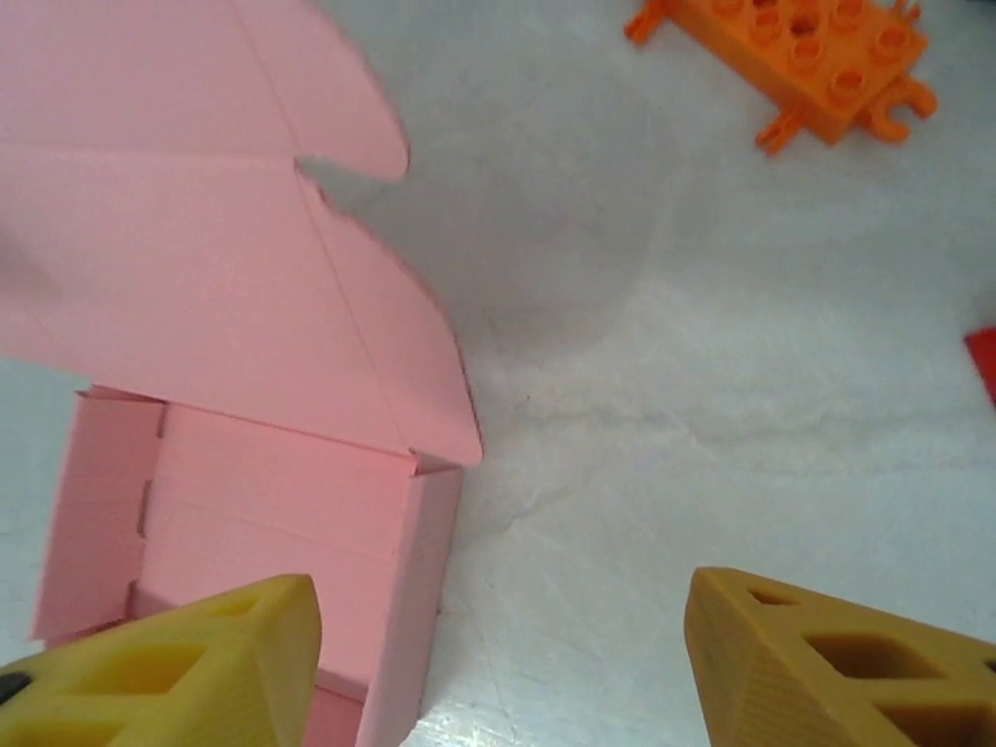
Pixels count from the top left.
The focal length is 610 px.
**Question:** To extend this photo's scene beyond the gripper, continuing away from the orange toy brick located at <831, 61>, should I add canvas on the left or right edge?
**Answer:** Left

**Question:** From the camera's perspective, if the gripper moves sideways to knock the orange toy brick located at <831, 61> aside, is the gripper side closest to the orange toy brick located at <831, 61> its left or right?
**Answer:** Right

